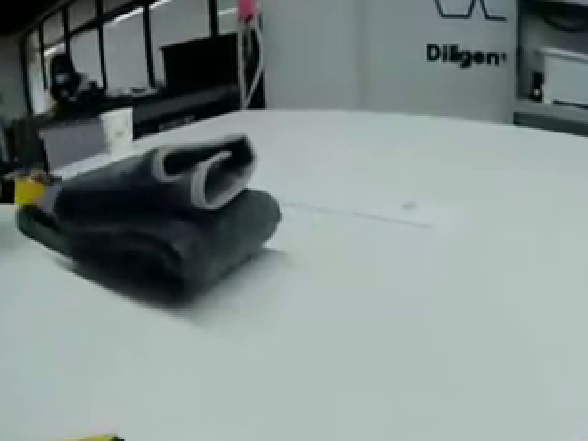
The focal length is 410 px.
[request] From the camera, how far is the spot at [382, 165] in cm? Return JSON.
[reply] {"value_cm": 51.5}
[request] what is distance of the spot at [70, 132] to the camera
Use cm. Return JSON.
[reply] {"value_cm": 247.0}
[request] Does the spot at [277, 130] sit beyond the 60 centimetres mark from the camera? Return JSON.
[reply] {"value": true}
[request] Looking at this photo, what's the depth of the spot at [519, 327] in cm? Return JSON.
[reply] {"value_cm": 19.4}
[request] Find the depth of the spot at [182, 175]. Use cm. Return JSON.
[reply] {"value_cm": 23.7}
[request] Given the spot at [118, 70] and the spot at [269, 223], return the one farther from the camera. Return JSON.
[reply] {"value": "spot at [118, 70]"}
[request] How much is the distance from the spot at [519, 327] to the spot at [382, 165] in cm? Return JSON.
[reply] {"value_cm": 34.6}
